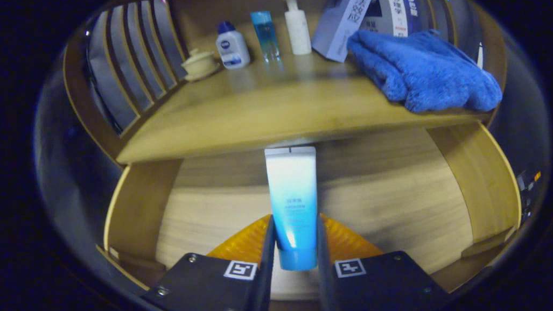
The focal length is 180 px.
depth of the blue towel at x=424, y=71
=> Approximately 9.5 cm
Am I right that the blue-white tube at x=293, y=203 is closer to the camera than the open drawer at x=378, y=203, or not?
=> Yes
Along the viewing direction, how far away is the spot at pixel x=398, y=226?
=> Approximately 17.1 cm
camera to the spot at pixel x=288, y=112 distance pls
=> Approximately 17.0 cm
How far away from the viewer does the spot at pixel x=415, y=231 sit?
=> Approximately 15.7 cm
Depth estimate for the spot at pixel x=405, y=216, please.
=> Approximately 17.7 cm
